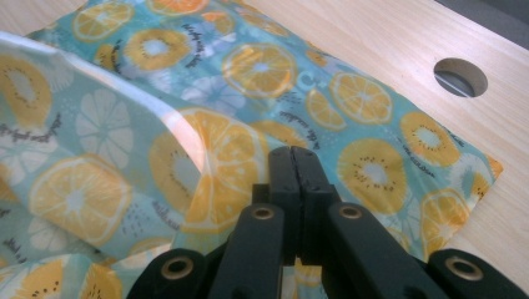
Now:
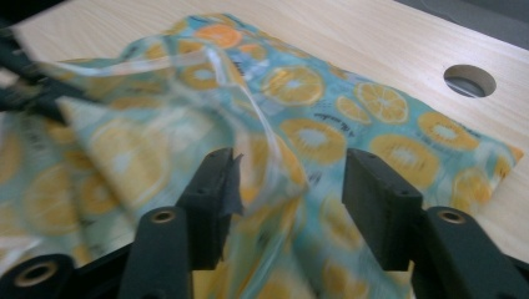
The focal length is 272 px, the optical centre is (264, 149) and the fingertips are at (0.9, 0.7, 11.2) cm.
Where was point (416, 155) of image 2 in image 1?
[390, 168]
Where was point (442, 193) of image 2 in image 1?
[411, 219]
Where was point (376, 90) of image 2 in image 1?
[357, 82]
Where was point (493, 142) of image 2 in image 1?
[475, 152]
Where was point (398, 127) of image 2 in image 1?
[380, 128]
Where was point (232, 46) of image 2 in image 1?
[195, 12]
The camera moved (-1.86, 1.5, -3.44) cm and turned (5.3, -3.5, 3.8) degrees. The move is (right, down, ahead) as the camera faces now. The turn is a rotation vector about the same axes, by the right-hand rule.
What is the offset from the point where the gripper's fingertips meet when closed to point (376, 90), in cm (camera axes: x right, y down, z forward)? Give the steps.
In image 1: (357, 82)
Lens distortion: small
Without the rotation = (357, 82) rotated by (-5.3, 3.5, -3.8) degrees = (370, 100)
Parallax in y = 100 - 90 = 10 px
Pixels from centre = 100 - 149 = -49 px
Depth = (focal length * move down - pixels from centre * move ahead) / parallax = (272 * 1.5 - (-49) * (-3.44)) / 10 = (408 - 168.56) / 10 = 239.44 / 10 = 23.9 cm
Right of the camera = (x - centre x) * depth / focal length = (376 - 264) * 23.9 / 272 = 9.8 cm
Down from the camera = (y - centre y) * depth / focal length = (90 - 149) * 23.9 / 272 = -5.2 cm
From the fingertips = (right, down, depth) - fingertips = (9.8, -5.2, 23.9) - (0.9, 0.7, 11.2) = (8.9, -5.9, 12.7) cm
Between the fingers? no
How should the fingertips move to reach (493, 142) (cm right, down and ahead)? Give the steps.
In image 1: (475, 152)
Lens distortion: small
Without the rotation = (475, 152) rotated by (-5.3, 3.5, -3.8) degrees = (504, 163)
Parallax in y = 163 - 142 = 21 px
Pixels from centre = 163 - 149 = 14 px
Depth = (focal length * move down - pixels from centre * move ahead) / parallax = (272 * 1.5 - 14 * (-3.44)) / 21 = (408 - (-48.16)) / 21 = 456.16 / 21 = 21.7 cm
Right of the camera ~ 18.5 cm
Down from the camera ~ -0.5 cm
From the fingertips = (right, down, depth) - fingertips = (18.5, -0.5, 21.7) - (0.9, 0.7, 11.2) = (17.6, -1.2, 10.5) cm
Between the fingers? no
